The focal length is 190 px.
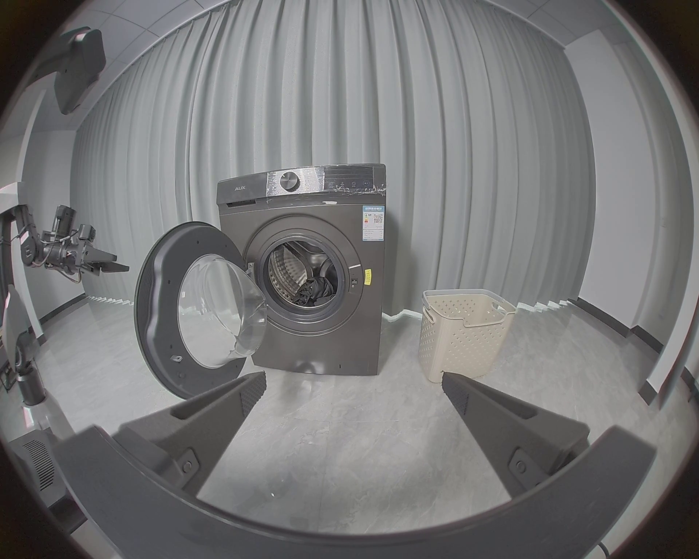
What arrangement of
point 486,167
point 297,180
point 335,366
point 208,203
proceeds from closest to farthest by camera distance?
point 297,180 < point 335,366 < point 486,167 < point 208,203

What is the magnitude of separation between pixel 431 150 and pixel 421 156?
75mm

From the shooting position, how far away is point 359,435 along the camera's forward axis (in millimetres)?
535

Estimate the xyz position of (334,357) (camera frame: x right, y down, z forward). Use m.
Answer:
(-0.063, 0.333, 0.759)

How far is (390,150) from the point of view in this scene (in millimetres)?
952

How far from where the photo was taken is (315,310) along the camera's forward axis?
29.48 inches

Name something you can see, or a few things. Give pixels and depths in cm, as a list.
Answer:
- basket [465,330]: 62.2 cm

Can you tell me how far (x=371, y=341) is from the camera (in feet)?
2.36

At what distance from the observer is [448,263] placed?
3.830 ft

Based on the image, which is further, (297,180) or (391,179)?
(391,179)

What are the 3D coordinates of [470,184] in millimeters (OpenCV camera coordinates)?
(754, -589, 978)

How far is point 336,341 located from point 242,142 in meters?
1.28

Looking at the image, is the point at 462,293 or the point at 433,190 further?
the point at 433,190

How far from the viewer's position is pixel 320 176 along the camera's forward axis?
53.1 cm

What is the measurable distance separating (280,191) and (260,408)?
807 mm

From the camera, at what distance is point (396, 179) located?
1001 millimetres

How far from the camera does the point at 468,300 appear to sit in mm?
847

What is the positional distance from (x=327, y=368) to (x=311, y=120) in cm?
136.8
